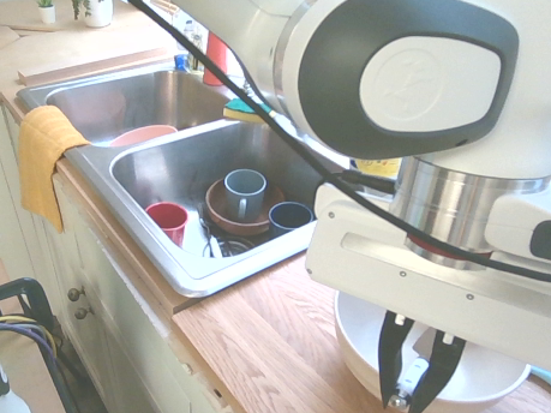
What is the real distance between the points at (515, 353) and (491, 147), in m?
0.143
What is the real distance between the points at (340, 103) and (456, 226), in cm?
11.7
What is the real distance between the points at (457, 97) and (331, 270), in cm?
18.1
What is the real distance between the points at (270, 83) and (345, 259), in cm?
15.3
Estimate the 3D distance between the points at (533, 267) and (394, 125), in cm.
13.3
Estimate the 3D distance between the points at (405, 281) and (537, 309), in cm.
7.9
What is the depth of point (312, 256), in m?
0.384
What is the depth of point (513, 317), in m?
0.303
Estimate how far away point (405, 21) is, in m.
0.215
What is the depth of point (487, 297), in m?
0.309
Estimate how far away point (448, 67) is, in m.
0.223
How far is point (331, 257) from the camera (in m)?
0.373
